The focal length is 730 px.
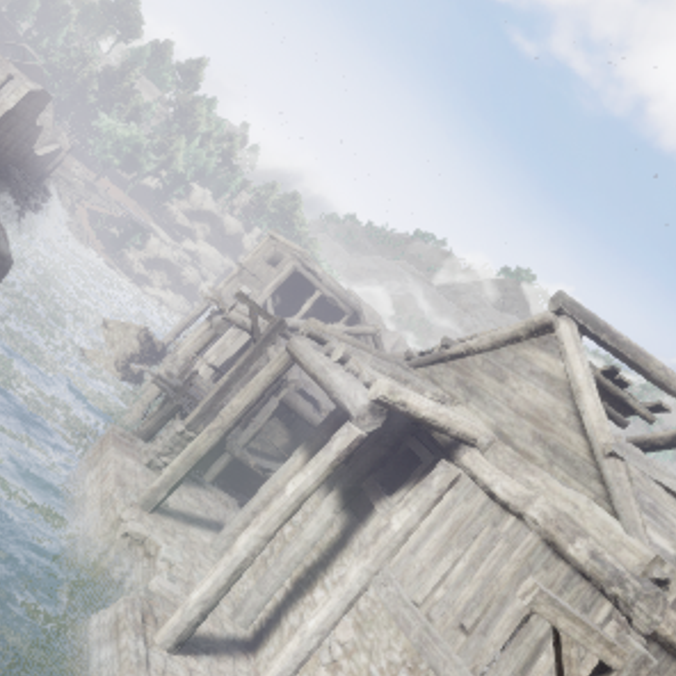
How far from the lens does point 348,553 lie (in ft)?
45.3

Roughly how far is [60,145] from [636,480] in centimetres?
6795

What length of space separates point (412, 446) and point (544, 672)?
18.7ft

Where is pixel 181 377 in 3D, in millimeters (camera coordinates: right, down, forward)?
(-5159, 1367, 26769)

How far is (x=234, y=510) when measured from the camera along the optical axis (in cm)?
2026

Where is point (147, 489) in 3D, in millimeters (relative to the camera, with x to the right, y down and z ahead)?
(-3871, 3221, 16551)

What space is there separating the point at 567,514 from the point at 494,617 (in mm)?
1779

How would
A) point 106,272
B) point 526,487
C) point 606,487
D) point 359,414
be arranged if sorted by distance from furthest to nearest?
point 106,272 > point 359,414 > point 526,487 > point 606,487

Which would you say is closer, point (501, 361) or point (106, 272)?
point (501, 361)

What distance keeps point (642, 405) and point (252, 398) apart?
8441 millimetres

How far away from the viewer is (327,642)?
1268 cm

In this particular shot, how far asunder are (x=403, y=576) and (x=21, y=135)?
54398mm

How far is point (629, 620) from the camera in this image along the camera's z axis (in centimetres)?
866

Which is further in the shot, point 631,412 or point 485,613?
point 631,412

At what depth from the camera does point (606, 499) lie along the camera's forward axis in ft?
33.1

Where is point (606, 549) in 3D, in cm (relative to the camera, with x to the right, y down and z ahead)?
(368, 286, 950)

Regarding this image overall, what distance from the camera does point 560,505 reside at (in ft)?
34.6

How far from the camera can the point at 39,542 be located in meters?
15.6

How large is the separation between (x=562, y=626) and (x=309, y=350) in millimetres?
9884

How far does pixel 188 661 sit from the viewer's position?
40.5 ft

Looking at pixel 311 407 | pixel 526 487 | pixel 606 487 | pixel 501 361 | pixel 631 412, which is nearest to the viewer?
pixel 606 487

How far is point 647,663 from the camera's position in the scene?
19.9 ft

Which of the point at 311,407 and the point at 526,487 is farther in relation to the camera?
the point at 311,407
